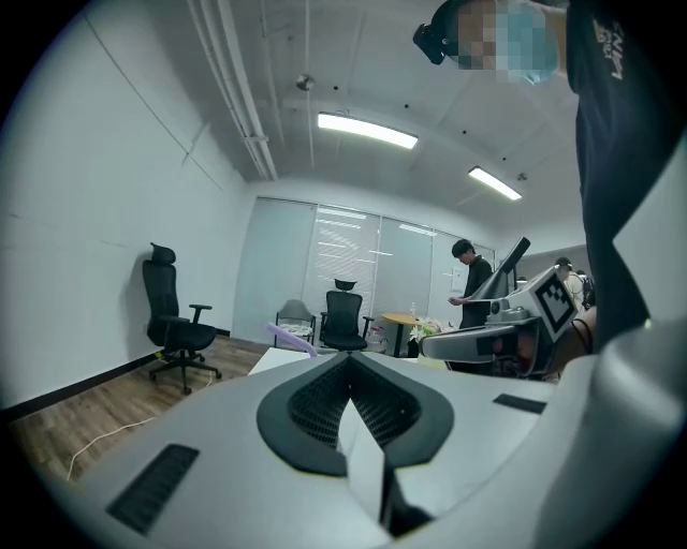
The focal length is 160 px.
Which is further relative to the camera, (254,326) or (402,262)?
(402,262)

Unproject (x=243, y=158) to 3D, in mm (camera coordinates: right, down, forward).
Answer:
(-1712, -1942, 2109)

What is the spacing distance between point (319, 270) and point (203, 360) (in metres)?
1.912

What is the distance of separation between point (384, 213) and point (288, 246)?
5.679ft

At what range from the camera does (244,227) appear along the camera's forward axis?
92.64 inches

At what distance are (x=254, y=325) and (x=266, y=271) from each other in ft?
2.827

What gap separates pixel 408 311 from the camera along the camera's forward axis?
2.626 metres

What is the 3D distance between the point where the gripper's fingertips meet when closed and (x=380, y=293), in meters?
2.554

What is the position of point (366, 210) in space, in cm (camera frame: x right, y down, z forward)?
(36.3, -108.7, 266.7)

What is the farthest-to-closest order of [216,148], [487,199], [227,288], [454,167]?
[487,199] → [454,167] → [227,288] → [216,148]

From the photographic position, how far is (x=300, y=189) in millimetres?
2559

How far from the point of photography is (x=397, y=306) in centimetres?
260.7

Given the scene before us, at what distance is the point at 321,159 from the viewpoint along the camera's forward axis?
264.7 centimetres

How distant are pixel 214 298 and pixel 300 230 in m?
1.671

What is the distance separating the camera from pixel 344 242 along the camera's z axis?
2.582m

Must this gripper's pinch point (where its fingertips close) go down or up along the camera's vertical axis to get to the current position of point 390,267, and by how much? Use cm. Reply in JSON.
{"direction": "up", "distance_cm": 15.7}

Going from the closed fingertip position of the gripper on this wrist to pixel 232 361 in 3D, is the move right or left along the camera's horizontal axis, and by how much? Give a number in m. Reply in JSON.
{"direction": "left", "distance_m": 1.301}

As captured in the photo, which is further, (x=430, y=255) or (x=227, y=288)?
(x=430, y=255)

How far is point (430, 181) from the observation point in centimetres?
293.1

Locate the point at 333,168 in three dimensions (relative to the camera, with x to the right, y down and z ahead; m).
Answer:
(-0.222, -1.926, 2.664)

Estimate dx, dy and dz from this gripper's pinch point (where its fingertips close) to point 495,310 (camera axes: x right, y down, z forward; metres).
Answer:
(0.195, -0.004, 0.061)

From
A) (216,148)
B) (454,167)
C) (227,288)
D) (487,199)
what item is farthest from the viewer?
(487,199)

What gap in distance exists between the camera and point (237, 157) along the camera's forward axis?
195.4 centimetres

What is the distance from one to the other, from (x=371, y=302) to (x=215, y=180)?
9.465 feet

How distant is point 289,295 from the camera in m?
2.388

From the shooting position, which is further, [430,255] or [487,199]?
[487,199]

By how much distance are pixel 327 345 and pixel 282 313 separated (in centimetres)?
76.9
